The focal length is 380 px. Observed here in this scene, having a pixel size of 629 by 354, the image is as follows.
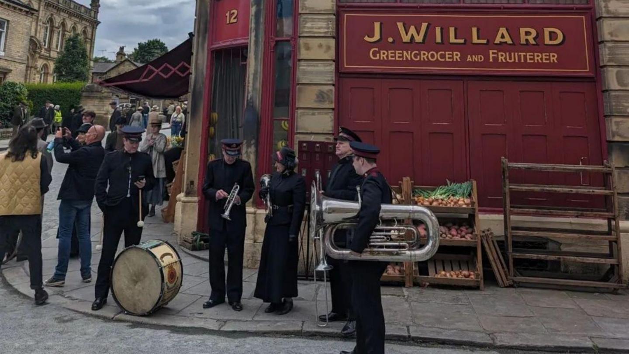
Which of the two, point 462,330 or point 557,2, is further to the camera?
point 557,2

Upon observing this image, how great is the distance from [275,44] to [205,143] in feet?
8.57

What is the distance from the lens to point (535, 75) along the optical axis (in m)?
6.86

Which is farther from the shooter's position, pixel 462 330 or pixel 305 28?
pixel 305 28

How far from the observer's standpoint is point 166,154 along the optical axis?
9750 millimetres

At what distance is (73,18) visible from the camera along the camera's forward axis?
186 ft

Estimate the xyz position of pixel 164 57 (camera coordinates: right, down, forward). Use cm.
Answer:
(-384, -307, 977)

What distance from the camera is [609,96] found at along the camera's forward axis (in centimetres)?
657

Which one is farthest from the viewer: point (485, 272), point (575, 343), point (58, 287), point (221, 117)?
point (221, 117)

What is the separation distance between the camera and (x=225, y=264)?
22.5 ft

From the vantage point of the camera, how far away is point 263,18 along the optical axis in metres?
7.21

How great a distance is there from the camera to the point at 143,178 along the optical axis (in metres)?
5.12

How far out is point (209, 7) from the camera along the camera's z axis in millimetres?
8500

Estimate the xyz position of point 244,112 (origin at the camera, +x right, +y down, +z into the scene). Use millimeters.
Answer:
(-1329, -1213, 7242)

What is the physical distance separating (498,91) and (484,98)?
11.4 inches

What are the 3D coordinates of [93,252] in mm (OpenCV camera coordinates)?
(-4290, 1464, 7422)

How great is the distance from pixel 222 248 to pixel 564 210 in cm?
553

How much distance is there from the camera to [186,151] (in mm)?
8398

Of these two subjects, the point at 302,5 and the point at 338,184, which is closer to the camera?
the point at 338,184

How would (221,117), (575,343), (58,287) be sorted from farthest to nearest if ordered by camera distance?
(221,117) > (58,287) > (575,343)

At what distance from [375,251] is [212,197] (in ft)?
8.09

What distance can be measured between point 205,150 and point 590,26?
772cm

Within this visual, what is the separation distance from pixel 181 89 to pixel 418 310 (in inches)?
357
